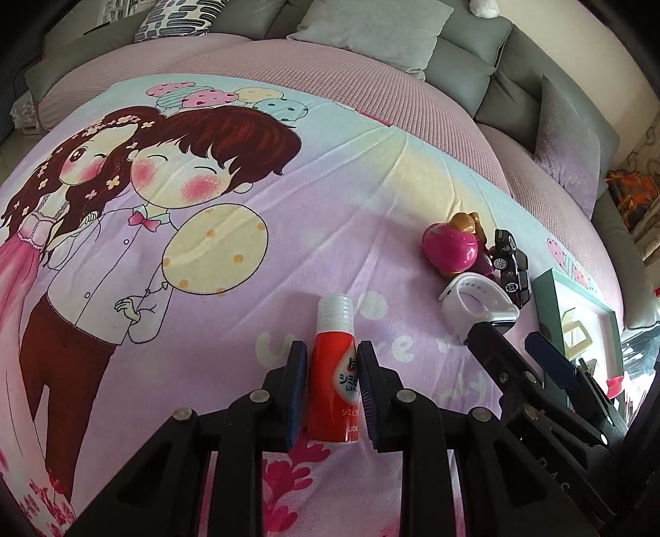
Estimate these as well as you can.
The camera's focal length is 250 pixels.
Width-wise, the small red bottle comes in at 0.8 inches.
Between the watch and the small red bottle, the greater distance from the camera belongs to the watch.
